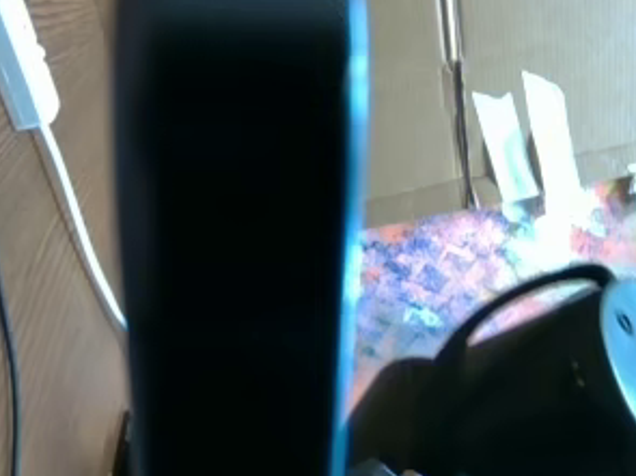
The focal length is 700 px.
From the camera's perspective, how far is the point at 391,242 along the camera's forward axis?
42.49 inches

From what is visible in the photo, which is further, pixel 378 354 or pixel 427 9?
pixel 378 354

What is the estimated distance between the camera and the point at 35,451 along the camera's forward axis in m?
0.442

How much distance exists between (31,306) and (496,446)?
373mm

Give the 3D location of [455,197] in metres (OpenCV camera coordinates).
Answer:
(0.199, -0.060, 1.056)

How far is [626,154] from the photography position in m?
1.057

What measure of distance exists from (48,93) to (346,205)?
0.551m

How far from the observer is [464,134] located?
3.322 feet

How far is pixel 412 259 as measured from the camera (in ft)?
3.602

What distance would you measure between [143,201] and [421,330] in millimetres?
1140

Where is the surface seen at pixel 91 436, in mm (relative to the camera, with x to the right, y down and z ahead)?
(-183, 160, 548)

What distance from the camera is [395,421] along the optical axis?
9.57 inches

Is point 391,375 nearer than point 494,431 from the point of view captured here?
No

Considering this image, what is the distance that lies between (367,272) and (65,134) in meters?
0.577

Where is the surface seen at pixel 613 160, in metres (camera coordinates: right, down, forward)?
(0.423, -0.112, 1.060)

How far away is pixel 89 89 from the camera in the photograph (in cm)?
74.2

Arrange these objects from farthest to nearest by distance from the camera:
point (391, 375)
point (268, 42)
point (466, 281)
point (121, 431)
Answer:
point (466, 281) > point (121, 431) > point (391, 375) > point (268, 42)

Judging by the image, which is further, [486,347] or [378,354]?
[378,354]

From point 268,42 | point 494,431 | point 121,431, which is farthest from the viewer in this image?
point 121,431

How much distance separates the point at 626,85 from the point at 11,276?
869 mm

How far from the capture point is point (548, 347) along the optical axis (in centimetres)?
20.5

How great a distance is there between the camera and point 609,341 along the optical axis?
19.4 cm

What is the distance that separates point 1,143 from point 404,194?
0.659 meters
